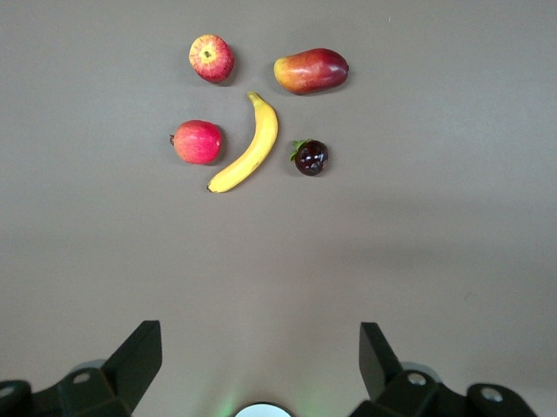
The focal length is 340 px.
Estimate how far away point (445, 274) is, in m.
0.642
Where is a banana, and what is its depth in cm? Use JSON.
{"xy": [244, 165], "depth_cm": 58.7}
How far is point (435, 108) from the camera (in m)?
0.587
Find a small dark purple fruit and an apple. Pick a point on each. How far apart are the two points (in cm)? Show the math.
Small dark purple fruit: at (310, 156), depth: about 56.6 cm
Apple: at (211, 56), depth: about 53.3 cm
Difference in the image plane: about 22.1 cm
Depth difference = 56.6 - 53.3 = 3.3 cm
Distance = sqrt(difference in the image plane^2 + depth difference^2) = sqrt(22.1^2 + 3.3^2) = 22.3 cm
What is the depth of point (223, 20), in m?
0.580
